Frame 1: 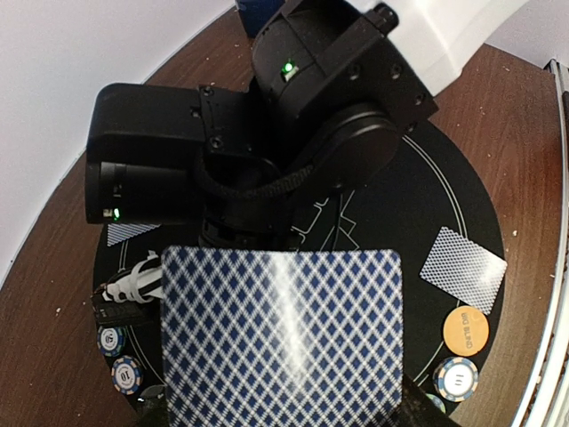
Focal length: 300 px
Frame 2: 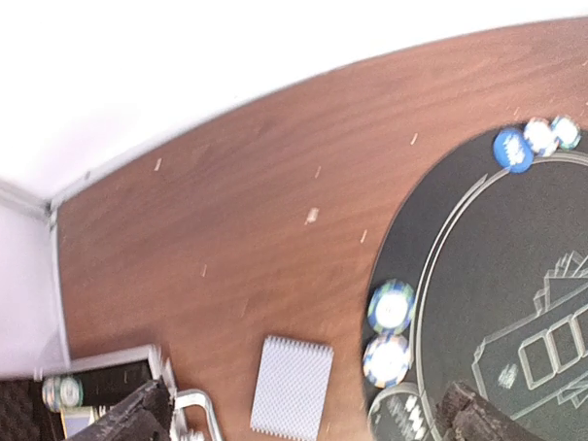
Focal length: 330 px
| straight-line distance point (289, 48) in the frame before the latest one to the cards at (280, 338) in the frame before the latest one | 11.1 cm |
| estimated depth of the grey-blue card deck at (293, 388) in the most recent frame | 26.4 cm |
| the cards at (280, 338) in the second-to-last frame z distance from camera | 6.3 cm |
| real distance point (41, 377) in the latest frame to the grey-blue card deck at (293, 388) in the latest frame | 32.9 cm |
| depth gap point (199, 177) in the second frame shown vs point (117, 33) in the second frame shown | 10.2 cm |
